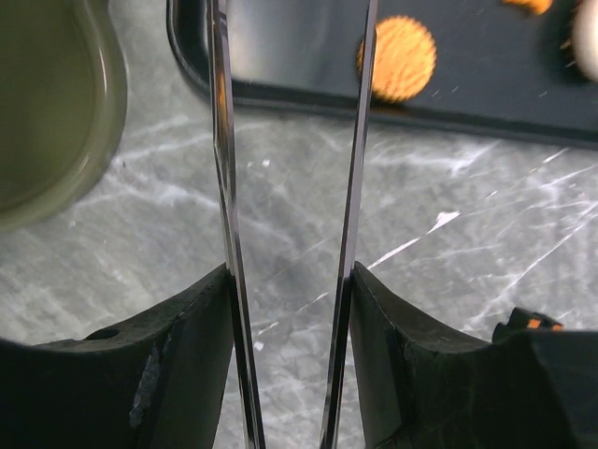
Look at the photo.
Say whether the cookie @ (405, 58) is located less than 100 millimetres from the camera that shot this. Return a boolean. false
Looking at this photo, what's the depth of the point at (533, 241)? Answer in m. 0.292 metres
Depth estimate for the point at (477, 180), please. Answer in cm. 26.7 centimetres
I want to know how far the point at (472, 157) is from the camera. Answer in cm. 26.2 centimetres
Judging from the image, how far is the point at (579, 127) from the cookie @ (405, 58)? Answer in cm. 15.7 centimetres
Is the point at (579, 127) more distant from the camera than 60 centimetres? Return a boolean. false
